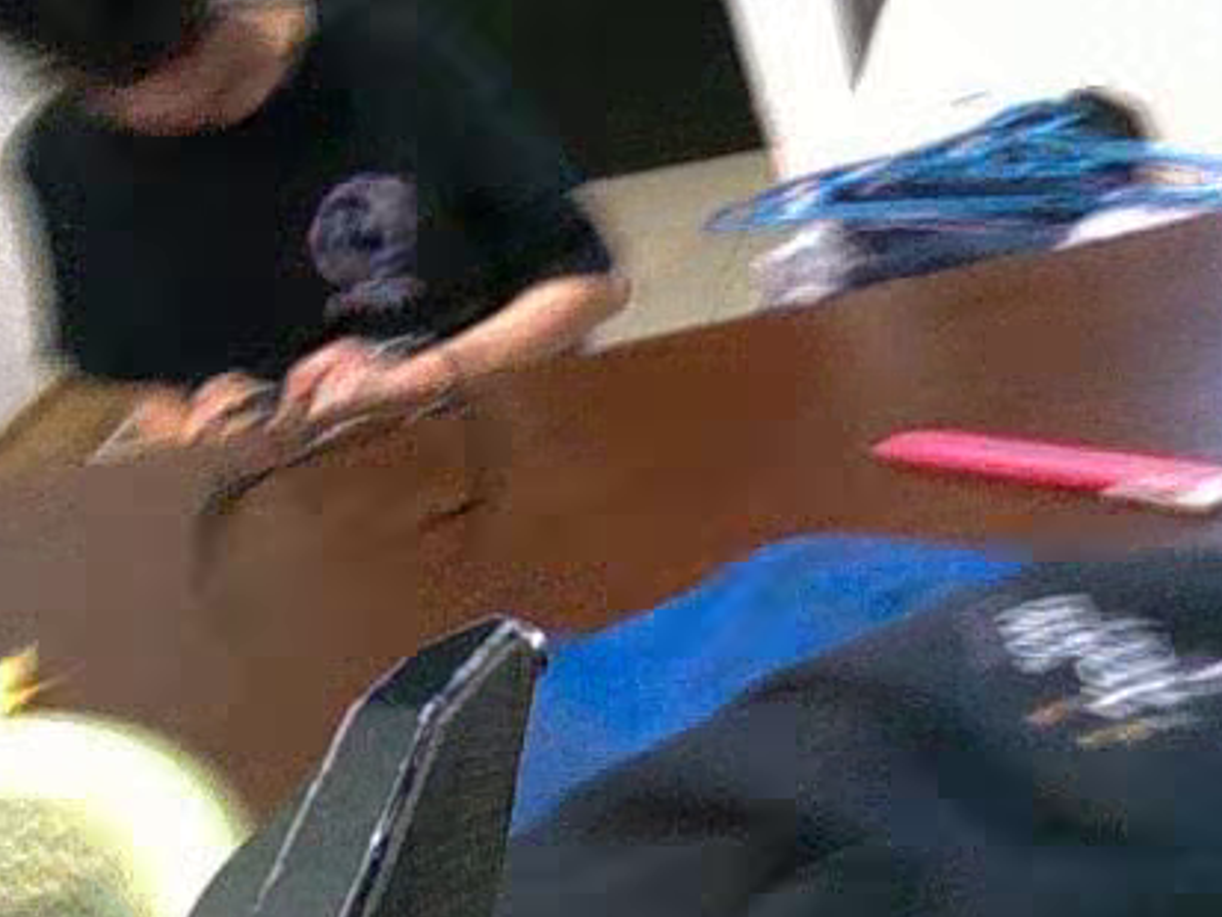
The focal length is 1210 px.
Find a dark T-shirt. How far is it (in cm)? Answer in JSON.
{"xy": [386, 202], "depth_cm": 92.5}
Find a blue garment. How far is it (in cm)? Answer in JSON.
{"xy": [634, 684], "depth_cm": 39.1}
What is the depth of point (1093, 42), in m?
0.852
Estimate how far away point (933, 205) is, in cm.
76.4
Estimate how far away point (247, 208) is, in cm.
90.9
